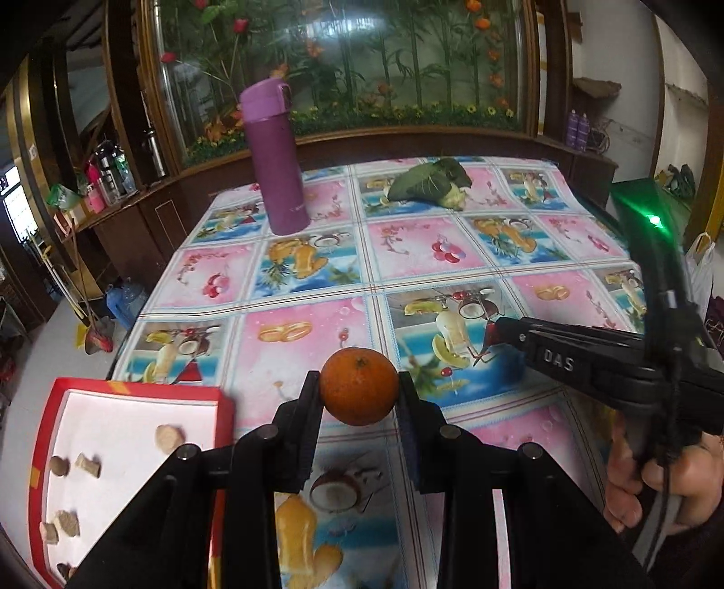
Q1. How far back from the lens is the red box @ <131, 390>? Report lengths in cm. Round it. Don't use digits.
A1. eighteen centimetres

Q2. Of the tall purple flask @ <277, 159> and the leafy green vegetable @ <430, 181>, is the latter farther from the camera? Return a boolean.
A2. true

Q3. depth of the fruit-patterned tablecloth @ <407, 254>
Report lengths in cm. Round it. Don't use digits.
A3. thirty-three centimetres

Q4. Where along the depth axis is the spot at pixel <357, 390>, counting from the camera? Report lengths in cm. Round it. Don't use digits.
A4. ten centimetres

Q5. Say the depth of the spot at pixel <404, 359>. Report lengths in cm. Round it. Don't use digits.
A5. twenty-three centimetres

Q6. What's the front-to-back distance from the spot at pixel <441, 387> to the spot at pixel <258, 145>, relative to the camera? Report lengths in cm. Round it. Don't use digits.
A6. nine centimetres

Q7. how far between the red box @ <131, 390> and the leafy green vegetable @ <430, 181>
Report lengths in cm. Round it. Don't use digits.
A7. forty-seven centimetres

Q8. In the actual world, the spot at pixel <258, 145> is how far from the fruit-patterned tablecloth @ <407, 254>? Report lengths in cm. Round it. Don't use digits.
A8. twenty-four centimetres

